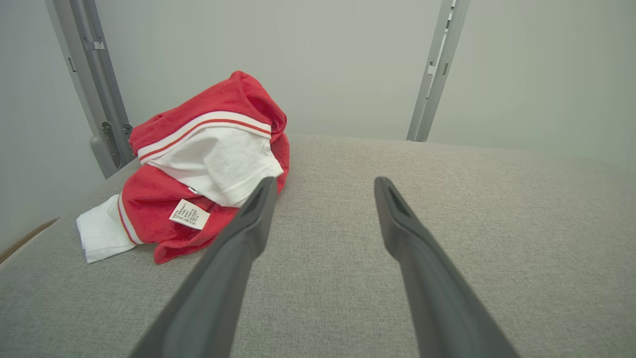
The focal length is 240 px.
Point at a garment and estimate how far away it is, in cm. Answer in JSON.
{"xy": [210, 145], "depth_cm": 23.5}
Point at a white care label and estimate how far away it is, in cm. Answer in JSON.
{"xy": [189, 214], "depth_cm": 23.2}
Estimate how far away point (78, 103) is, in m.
0.623
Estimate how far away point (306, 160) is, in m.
0.397
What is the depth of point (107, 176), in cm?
73.2
